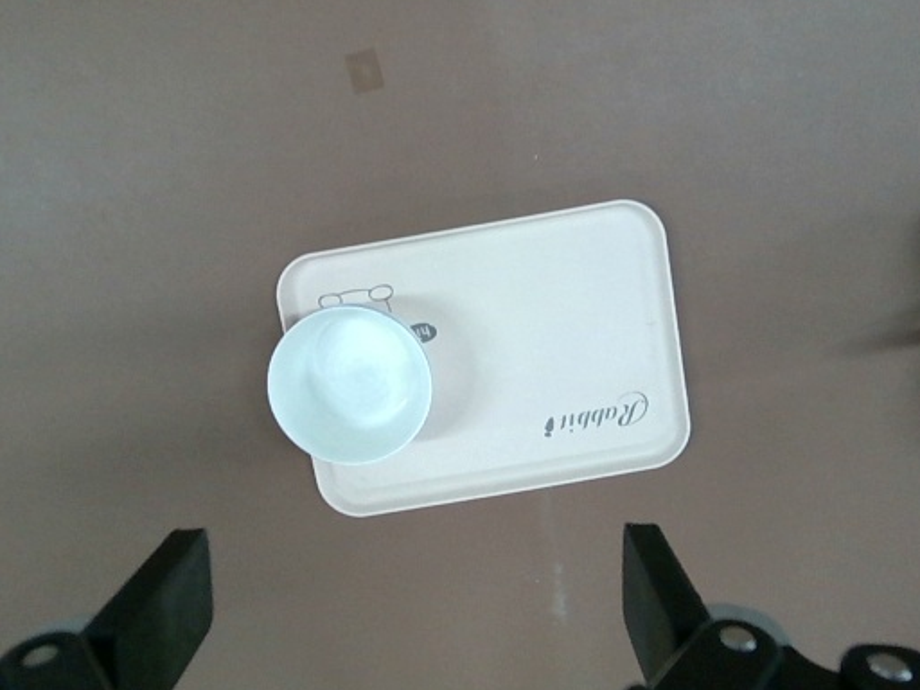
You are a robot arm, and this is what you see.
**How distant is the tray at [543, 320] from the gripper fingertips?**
0.398 m.

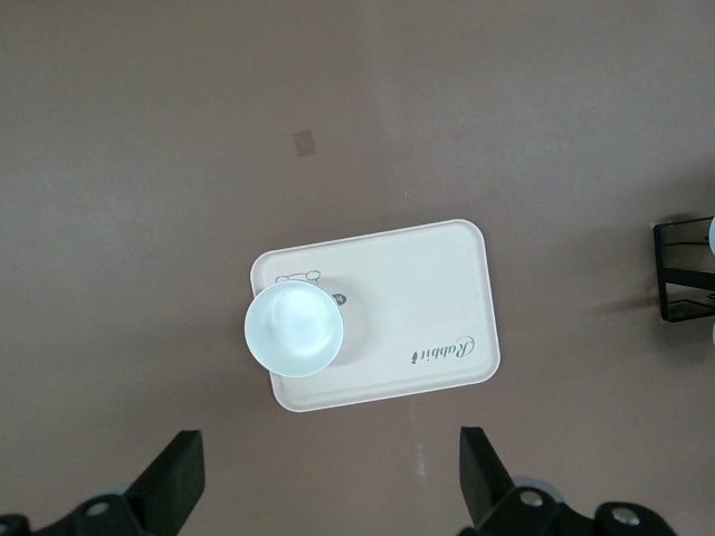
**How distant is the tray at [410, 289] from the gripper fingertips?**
0.415 m.

